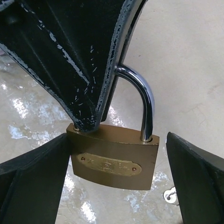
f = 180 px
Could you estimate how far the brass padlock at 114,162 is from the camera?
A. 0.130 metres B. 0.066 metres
A
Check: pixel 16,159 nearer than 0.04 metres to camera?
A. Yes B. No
B
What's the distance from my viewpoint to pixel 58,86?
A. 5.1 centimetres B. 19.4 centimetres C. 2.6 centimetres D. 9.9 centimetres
D
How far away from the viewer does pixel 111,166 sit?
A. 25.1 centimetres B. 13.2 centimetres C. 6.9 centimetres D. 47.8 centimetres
B
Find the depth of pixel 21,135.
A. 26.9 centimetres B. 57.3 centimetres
A
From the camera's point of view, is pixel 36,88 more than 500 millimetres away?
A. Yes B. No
B
